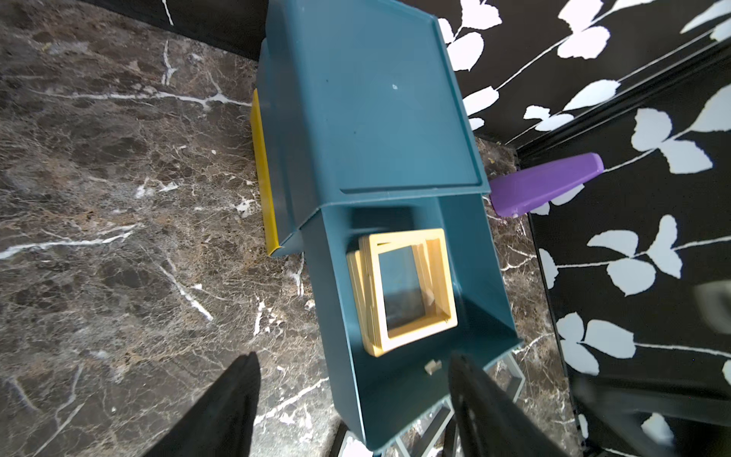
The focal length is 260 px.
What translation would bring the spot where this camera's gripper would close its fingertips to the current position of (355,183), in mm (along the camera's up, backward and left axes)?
(77, -91, 3)

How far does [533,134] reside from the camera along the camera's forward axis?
721mm

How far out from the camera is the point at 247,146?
0.387 m

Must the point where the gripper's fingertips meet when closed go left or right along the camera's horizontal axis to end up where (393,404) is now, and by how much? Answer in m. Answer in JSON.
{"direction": "right", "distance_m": 0.027}

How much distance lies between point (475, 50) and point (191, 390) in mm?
645

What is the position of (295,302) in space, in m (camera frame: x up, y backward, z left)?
(-0.106, -0.361, 0.090)

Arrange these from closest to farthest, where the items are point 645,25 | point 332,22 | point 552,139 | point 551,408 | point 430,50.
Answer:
point 332,22, point 430,50, point 645,25, point 551,408, point 552,139

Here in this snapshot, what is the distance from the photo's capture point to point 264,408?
1.026 feet

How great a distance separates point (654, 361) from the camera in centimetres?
53.5

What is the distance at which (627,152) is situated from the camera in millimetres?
593

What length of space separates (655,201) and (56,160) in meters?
1.010

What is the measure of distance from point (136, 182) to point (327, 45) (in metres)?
0.282

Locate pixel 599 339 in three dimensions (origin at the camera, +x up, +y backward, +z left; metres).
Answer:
(-0.263, -0.612, -0.576)

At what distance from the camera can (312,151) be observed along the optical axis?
18.0 centimetres

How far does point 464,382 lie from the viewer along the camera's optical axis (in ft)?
0.274

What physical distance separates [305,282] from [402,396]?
0.207 meters

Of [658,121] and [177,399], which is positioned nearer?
[177,399]

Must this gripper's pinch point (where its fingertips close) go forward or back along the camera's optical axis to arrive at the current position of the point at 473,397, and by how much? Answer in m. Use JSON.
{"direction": "back", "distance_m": 0.017}

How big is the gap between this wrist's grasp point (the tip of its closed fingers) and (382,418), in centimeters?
12.7

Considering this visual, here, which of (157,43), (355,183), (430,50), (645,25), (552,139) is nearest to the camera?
(355,183)

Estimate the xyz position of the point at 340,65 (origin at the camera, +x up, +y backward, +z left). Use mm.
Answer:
(119, -209, 15)

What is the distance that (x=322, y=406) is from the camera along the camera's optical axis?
342 mm

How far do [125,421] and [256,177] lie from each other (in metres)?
0.290

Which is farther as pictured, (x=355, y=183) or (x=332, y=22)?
(x=332, y=22)

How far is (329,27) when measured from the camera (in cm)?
21.3

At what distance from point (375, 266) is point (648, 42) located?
0.669m

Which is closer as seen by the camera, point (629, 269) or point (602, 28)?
point (602, 28)
